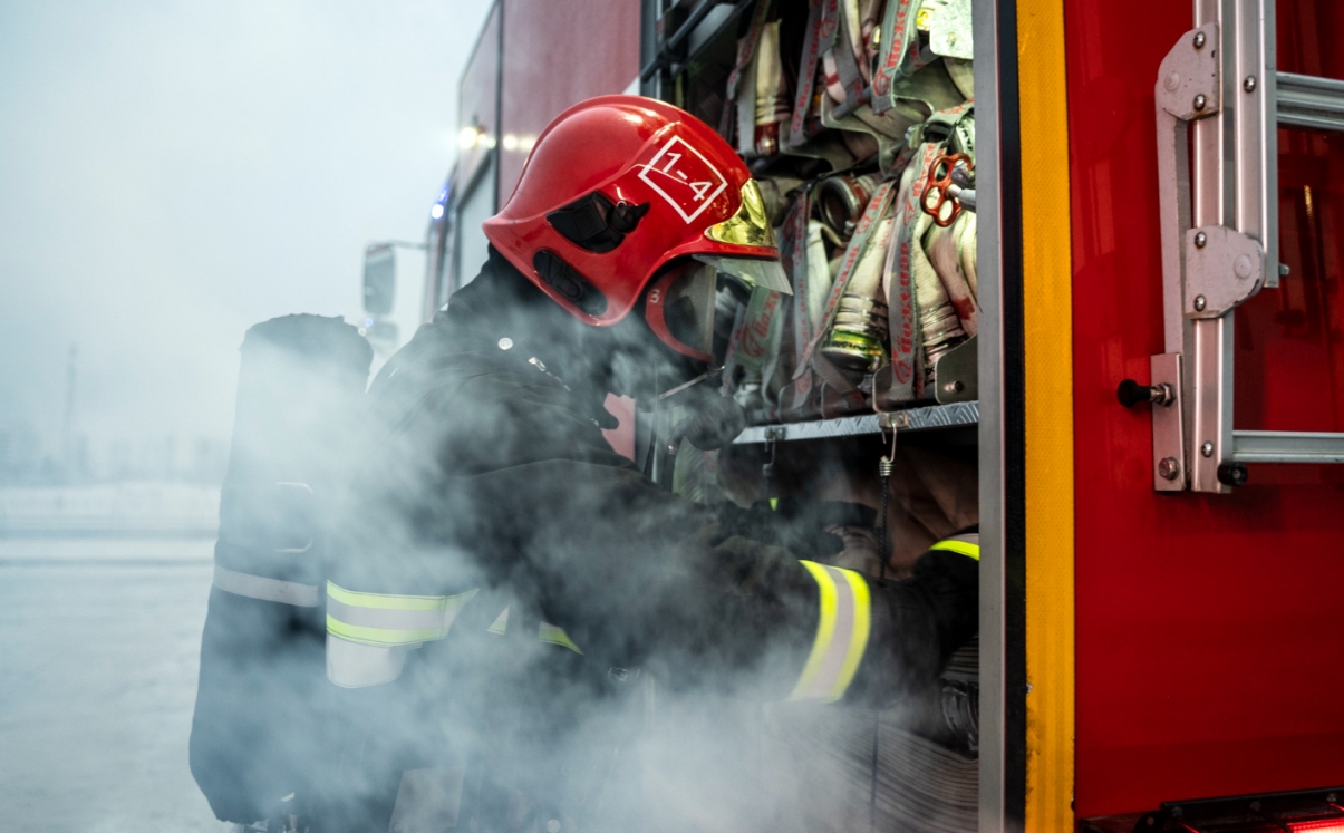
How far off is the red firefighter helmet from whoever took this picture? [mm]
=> 1001
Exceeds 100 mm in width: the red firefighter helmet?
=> yes
